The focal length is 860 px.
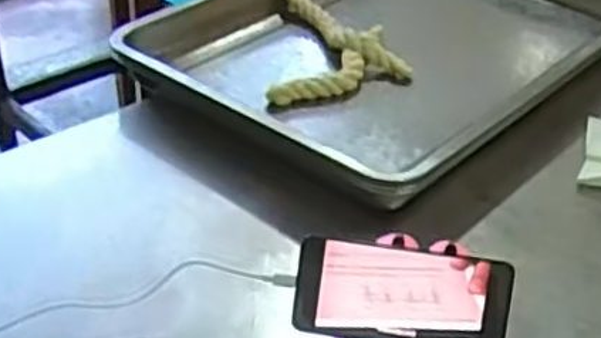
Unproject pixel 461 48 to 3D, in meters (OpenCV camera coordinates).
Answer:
(0.225, -0.166, 1.212)

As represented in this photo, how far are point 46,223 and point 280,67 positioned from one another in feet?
1.230

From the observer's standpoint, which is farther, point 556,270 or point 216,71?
point 216,71

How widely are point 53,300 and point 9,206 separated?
14.1 cm

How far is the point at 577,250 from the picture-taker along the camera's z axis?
80.6cm

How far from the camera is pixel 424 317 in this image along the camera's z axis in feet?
2.112

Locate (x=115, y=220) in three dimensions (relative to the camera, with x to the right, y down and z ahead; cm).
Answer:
(-16.6, 4.9, 80.4)

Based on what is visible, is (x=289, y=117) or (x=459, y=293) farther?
(x=289, y=117)

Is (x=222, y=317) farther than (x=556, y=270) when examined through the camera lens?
No

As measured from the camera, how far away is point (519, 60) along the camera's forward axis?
1.194 m

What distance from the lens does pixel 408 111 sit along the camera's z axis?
38.62 inches

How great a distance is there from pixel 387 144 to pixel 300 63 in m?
0.215

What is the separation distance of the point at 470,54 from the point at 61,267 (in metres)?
0.683

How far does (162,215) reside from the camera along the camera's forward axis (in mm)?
817

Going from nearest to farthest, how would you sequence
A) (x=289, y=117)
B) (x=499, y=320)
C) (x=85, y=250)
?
(x=499, y=320) → (x=85, y=250) → (x=289, y=117)

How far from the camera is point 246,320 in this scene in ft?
2.280

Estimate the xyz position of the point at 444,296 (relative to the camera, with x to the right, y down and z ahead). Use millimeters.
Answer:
(109, 96, 642)

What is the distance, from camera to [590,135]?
3.129 feet

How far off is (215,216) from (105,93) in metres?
1.825

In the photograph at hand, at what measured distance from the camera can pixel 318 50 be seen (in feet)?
3.628

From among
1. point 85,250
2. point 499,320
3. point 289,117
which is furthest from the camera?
point 289,117

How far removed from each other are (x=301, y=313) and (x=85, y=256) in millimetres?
212

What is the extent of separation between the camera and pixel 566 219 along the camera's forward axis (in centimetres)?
84.4
